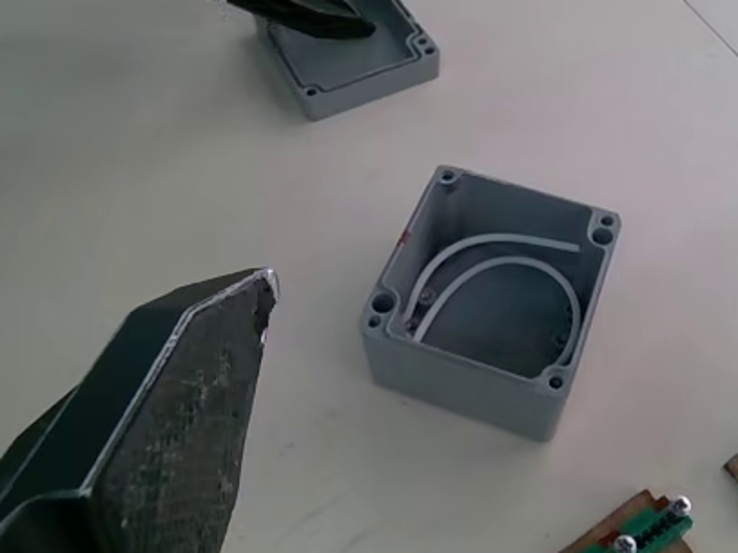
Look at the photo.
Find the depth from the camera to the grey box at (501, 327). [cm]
26.9 cm
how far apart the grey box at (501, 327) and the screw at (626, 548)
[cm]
9.0 cm
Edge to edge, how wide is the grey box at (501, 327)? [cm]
7.0 cm
